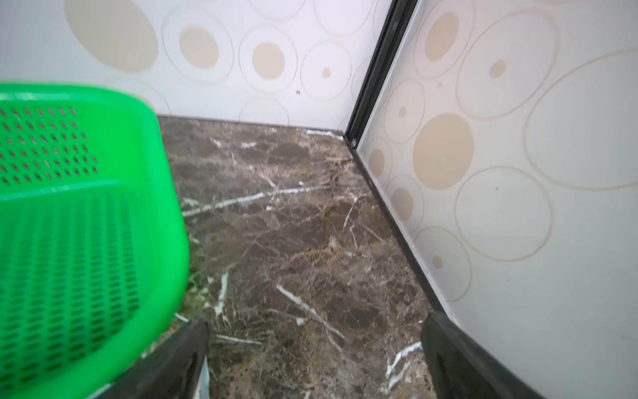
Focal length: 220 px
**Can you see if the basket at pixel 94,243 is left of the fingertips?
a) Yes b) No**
a

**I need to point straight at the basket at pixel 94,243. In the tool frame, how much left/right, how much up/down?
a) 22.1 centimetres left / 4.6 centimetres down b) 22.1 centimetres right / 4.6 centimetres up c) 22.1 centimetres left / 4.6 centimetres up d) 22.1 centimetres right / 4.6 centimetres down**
a

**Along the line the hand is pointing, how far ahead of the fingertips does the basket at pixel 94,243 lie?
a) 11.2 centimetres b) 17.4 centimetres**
a

